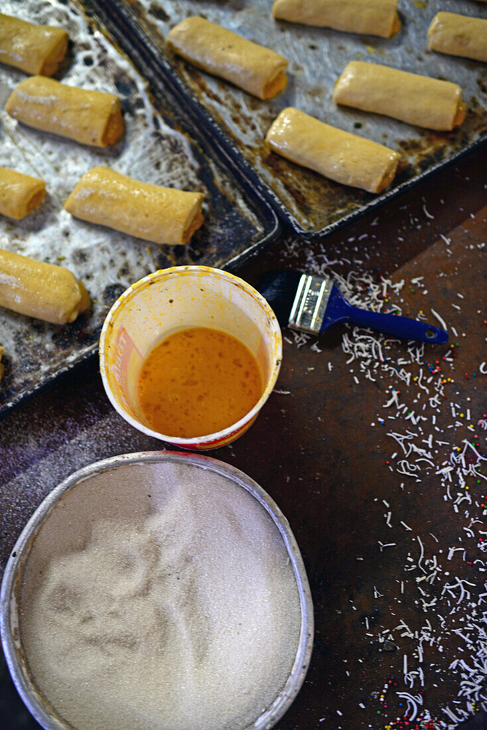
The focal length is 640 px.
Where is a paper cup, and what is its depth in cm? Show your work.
Pixel: (173, 315)
Endpoints: (100, 360), (273, 312)
Size in the image = sqrt((273 - 100)^2 + (360 - 312)^2) = 180 px
Physical size ≈ 15.1 cm
Distance = focal length * physical size / size in the image = 640 * 15.1 / 180 = 53.7 cm
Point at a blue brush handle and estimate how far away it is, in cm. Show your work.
Pixel: (379, 320)
Endpoints: (327, 307), (447, 338)
Size in the image = sqrt((447 - 327)^2 + (338 - 307)^2) = 124 px
Physical size ≈ 12.2 cm
Distance = focal length * physical size / size in the image = 640 * 12.2 / 124 = 63.0 cm
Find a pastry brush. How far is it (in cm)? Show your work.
Pixel: (332, 308)
Endpoints: (258, 287), (446, 340)
Size in the image = sqrt((446 - 258)^2 + (340 - 287)^2) = 195 px
Physical size ≈ 19.3 cm
Distance = focal length * physical size / size in the image = 640 * 19.3 / 195 = 63.3 cm
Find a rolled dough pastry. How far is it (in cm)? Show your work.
Pixel: (136, 206)
Endpoints: (73, 192), (202, 223)
Size in the image = sqrt((202 - 73)^2 + (223 - 192)^2) = 133 px
Physical size ≈ 13.2 cm
Distance = focal length * physical size / size in the image = 640 * 13.2 / 133 = 63.5 cm
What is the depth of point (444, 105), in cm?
66.8
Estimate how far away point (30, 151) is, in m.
0.691
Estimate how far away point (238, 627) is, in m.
0.537
